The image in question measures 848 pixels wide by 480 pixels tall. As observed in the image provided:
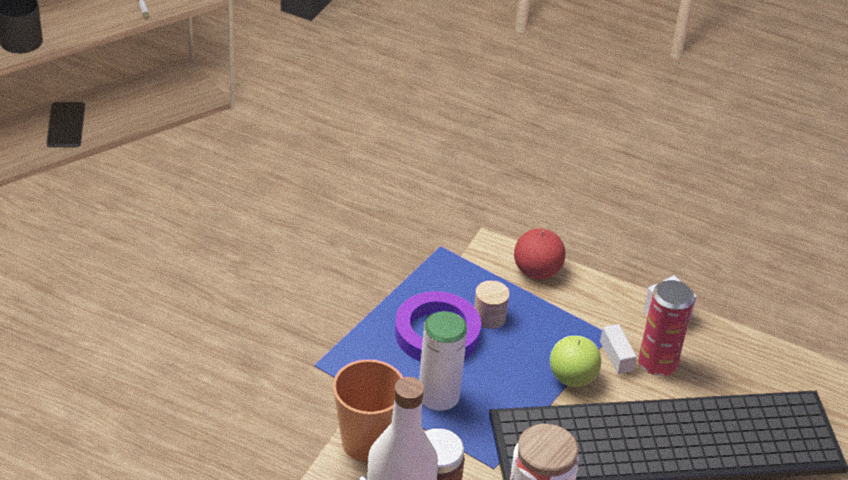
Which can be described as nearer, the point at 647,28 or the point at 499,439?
the point at 499,439

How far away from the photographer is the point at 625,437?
2.01 metres

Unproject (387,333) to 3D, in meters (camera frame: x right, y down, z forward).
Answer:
(-0.049, 0.125, 2.143)

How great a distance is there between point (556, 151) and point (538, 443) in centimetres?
180.5

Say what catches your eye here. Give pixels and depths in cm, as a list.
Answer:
- cup (366, 395): 199.6 cm
- block (618, 349): 210.6 cm

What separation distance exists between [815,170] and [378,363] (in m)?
1.89

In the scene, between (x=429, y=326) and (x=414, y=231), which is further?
(x=414, y=231)

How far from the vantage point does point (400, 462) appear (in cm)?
171.4

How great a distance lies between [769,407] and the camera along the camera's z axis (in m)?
2.06

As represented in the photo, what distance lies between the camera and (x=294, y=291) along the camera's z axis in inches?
126.06

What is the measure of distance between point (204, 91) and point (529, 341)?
66.17 inches

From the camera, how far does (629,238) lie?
3.38m

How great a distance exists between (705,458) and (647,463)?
2.98 inches

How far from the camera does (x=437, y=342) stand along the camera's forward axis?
6.430 ft

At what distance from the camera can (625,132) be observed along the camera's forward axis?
3643mm

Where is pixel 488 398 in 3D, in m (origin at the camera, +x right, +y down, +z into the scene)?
(0.083, 0.204, 2.069)

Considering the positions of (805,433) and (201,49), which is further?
(201,49)

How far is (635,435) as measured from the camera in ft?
6.61
